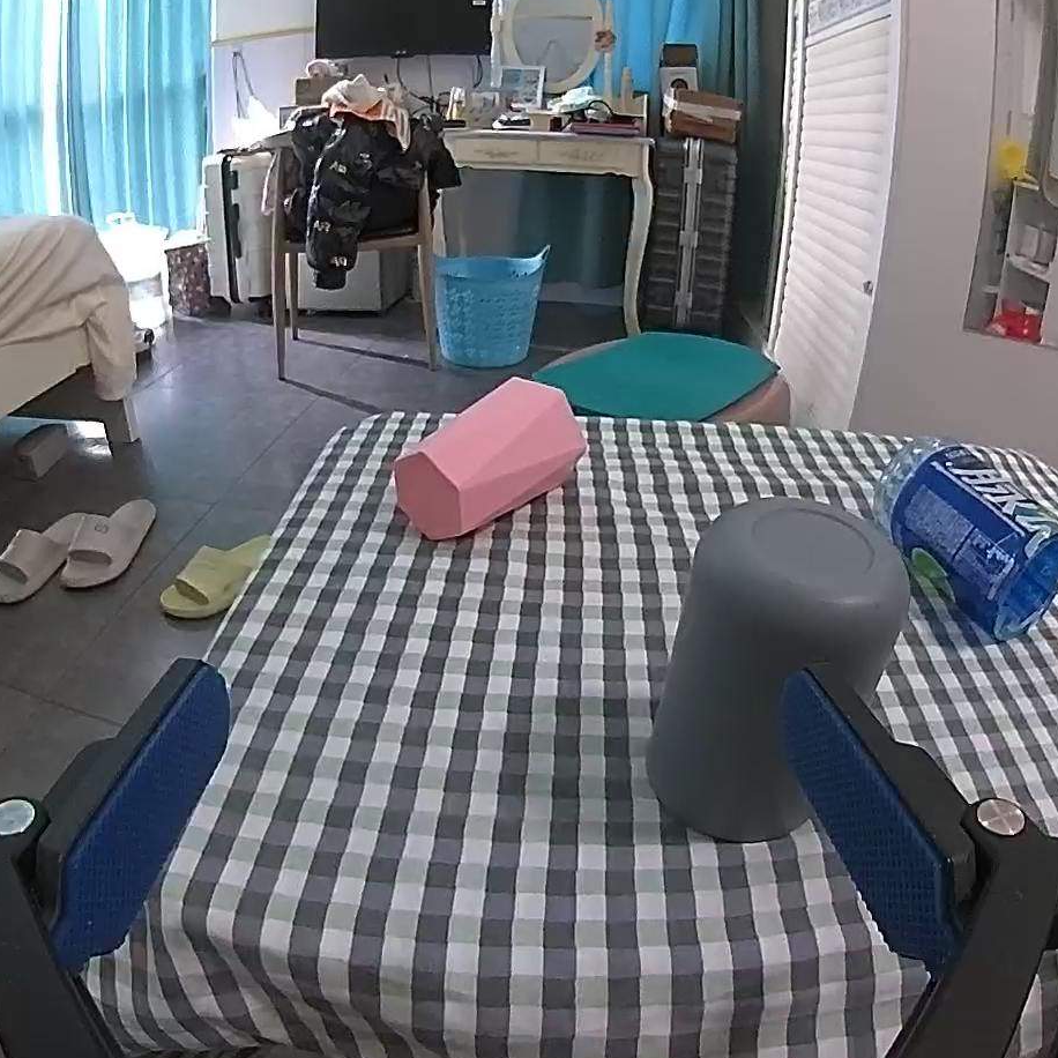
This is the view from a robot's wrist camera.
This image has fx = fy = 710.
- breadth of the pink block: 6 cm.
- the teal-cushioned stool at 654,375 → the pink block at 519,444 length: 40 cm.
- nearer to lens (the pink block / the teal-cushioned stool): The pink block.
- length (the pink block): 11 cm.
